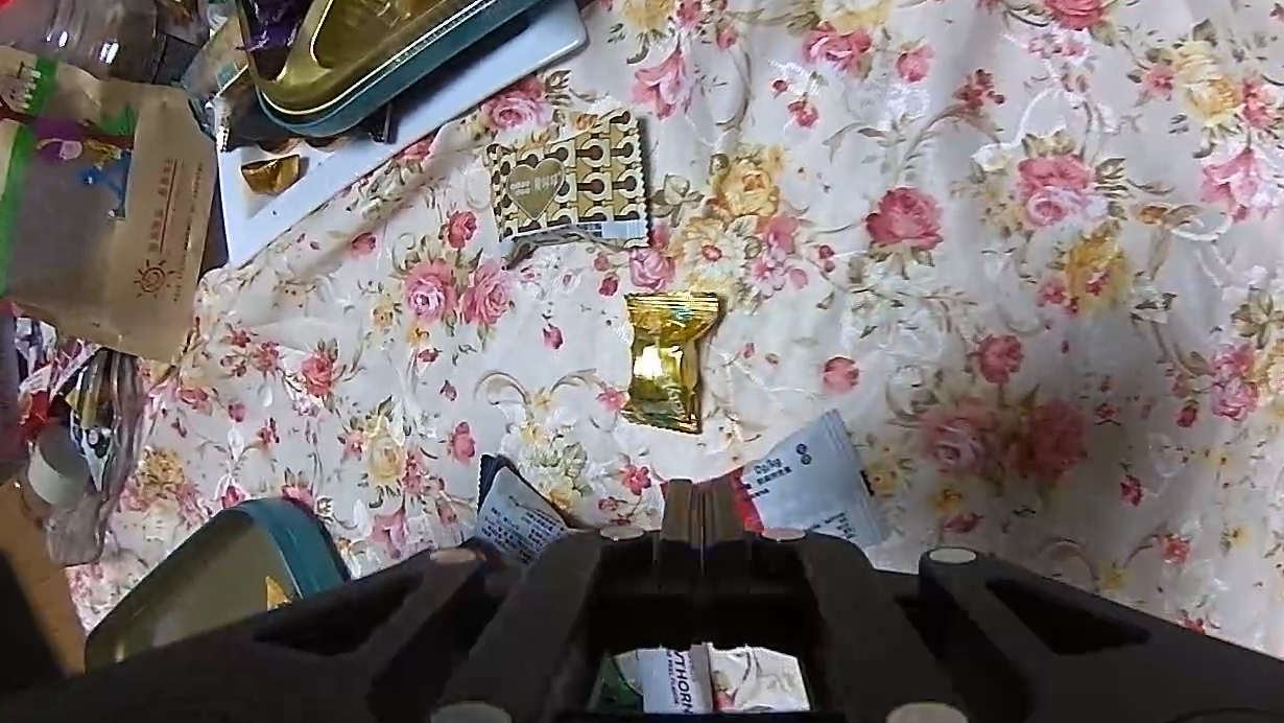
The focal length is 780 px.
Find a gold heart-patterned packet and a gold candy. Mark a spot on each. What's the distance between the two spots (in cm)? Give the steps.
Gold heart-patterned packet: pixel (577, 187), depth ≈ 28.7 cm
Gold candy: pixel (670, 324), depth ≈ 28.5 cm
Offset across the image ≈ 6.2 cm
Depth offset = 28.7 - 28.5 = 0.2 cm
Total distance = √(offset across the image² + depth offset²) = √(6.2² + 0.2²) = 6.2 cm
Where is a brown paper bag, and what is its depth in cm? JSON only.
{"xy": [44, 187], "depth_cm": 30.0}
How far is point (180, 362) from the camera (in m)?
0.360
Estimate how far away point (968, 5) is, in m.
0.247
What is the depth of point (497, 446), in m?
0.310
